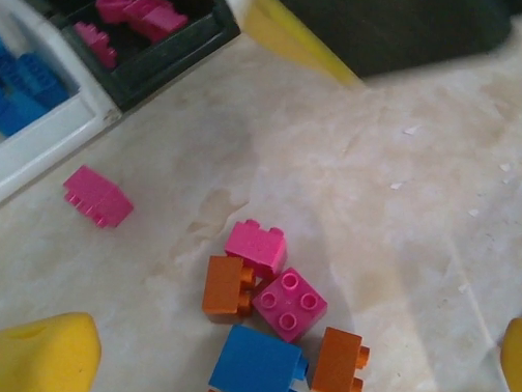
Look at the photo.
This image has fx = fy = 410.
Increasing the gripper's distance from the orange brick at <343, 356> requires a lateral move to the left.
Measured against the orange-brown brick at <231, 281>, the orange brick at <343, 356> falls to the right in the image.
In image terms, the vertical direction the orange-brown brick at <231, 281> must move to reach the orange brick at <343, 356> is down.
